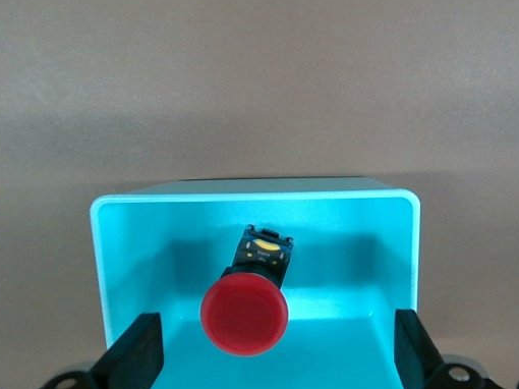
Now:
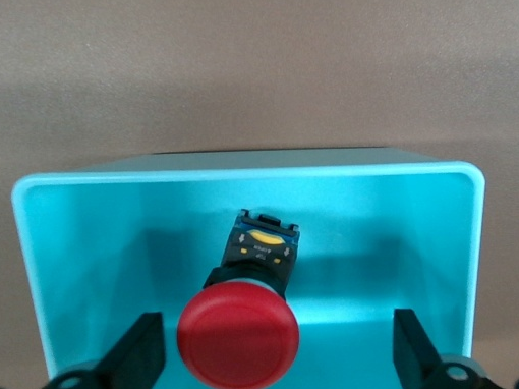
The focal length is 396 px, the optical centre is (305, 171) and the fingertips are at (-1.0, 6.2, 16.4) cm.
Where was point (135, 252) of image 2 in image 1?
[164, 256]
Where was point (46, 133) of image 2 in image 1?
[99, 164]
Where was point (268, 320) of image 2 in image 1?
[265, 302]
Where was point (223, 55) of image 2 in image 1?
[236, 104]
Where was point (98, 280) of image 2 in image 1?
[138, 278]
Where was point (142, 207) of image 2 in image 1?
[171, 221]
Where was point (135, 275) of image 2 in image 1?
[164, 275]
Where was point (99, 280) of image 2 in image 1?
[139, 278]
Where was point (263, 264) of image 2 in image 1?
[263, 264]
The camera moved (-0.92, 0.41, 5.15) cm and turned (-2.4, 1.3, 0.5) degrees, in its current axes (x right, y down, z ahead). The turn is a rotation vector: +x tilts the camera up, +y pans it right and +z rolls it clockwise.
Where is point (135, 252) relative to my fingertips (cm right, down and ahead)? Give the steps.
Match in image 1: (164, 256)
Lens distortion: small
Corrected for the turn = (164, 256) rotated by (2.4, -1.3, -0.5) degrees = (156, 241)
Shift in x = 156 - 135 = 21 px
Pixels from centre = 156 - 305 = -149 px
Depth = (focal length × move right - pixels from centre × move ahead) / shift = (396 × (-0.92) - (-149) × 5.15) / 21 = (-364.32 - (-767.35)) / 21 = 403.03 / 21 = 19.2 cm
Right of the camera = (x - centre x) × depth / focal length = (135 - 305) × 19.2 / 396 = -8.2 cm
Down from the camera = (y - centre y) × depth / focal length = (252 - 171) × 19.2 / 396 = 3.9 cm
From the fingertips = (right, down, depth) - fingertips = (-8.2, 3.9, 19.2) - (-1.0, 6.2, 16.4) = (-7.2, -2.3, 2.8) cm
If I closed now, would that point be between the fingertips? no
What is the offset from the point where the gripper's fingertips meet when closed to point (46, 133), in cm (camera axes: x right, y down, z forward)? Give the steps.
Match in image 1: (99, 164)
Lens distortion: small
Corrected for the turn = (99, 164) rotated by (2.4, -1.3, -0.5) degrees = (87, 149)
Shift in x = 87 - 46 = 41 px
Pixels from centre = 87 - 305 = -218 px
Depth = (focal length × move right - pixels from centre × move ahead) / shift = (396 × (-0.92) - (-218) × 5.15) / 41 = (-364.32 - (-1122.7)) / 41 = 758.38 / 41 = 18.5 cm
Right of the camera ≈ -12.3 cm
Down from the camera ≈ -1.8 cm
From the fingertips = (right, down, depth) - fingertips = (-12.3, -1.8, 18.5) - (-1.0, 6.2, 16.4) = (-11.3, -8.0, 2.1) cm
If I closed now, would that point be between the fingertips? no
